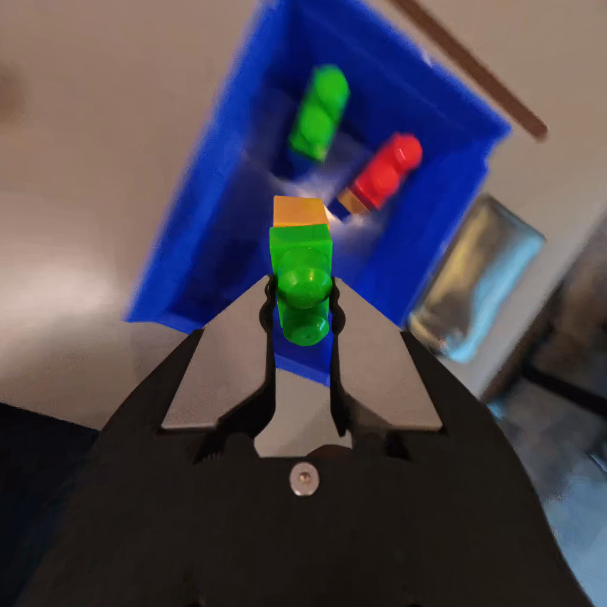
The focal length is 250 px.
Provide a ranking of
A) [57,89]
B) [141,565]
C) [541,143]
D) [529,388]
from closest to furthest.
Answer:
[141,565] → [57,89] → [541,143] → [529,388]

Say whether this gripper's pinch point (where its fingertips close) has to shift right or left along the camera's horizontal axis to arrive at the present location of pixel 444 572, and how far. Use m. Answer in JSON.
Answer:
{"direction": "right", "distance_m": 0.022}

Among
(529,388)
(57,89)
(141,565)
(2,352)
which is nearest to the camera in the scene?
(141,565)

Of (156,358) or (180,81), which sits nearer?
(180,81)

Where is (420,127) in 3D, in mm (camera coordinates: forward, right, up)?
(249, 114, 172)

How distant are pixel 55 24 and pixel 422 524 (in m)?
0.420

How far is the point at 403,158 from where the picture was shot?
0.226 meters

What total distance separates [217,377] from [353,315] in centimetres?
5.6

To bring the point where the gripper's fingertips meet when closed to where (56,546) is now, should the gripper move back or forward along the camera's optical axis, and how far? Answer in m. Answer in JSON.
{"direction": "back", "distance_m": 0.108}

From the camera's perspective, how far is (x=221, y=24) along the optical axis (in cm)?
24.9

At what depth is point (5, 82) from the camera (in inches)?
9.09

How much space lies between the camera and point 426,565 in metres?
0.040

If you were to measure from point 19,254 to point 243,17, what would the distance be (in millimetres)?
326

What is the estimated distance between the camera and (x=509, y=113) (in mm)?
313

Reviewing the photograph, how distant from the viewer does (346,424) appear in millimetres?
75

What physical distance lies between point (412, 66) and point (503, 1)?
224 millimetres

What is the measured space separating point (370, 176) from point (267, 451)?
36.6cm

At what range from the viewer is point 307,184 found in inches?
11.40

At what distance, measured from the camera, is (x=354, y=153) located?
29.2 cm

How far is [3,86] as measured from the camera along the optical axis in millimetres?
231

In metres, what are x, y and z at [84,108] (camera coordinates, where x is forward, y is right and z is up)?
(0.244, -0.210, 0.187)

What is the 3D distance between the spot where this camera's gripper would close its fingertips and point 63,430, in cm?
46.7

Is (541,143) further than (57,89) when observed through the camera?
Yes

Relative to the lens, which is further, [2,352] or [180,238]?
[2,352]

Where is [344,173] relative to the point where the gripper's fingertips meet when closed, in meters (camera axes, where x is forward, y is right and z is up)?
(0.142, 0.048, 0.136)

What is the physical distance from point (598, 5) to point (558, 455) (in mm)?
2220

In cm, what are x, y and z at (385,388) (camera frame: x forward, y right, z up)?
(7.2, 2.3, -2.4)
